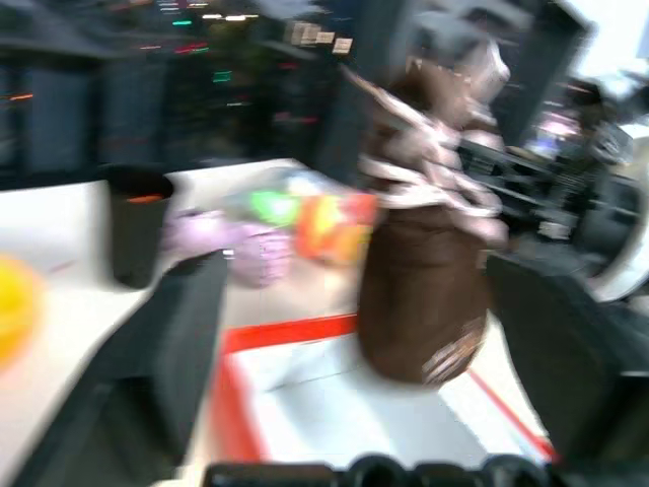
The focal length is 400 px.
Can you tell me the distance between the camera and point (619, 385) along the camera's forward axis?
61 mm

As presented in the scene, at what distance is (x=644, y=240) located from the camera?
157 millimetres

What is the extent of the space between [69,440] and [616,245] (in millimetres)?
192

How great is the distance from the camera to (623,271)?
163 millimetres

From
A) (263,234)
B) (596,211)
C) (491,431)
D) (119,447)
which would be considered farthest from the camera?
(263,234)

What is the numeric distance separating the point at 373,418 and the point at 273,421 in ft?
0.291

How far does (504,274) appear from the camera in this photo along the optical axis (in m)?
0.098

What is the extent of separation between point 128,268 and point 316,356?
0.212m

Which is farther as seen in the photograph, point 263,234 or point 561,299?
point 263,234

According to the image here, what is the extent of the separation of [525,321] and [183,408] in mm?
71

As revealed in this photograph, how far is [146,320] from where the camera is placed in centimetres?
7.1

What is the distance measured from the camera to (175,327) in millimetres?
70

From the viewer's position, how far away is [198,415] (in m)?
0.079

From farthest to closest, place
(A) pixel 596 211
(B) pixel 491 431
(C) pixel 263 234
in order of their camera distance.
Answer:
(C) pixel 263 234 → (B) pixel 491 431 → (A) pixel 596 211

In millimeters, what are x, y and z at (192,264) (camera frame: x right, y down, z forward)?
(-29, 4, 88)

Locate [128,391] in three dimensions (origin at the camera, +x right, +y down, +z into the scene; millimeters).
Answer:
(-31, 23, 63)

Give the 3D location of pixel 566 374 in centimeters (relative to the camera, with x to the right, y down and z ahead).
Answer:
(4.3, 2.3, 7.1)

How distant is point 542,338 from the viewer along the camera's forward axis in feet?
0.257

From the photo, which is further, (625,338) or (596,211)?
(596,211)

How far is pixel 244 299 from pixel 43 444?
40.3 centimetres

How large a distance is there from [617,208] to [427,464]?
0.510 feet

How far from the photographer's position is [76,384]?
2.44 inches

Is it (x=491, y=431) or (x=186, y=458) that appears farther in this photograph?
(x=491, y=431)
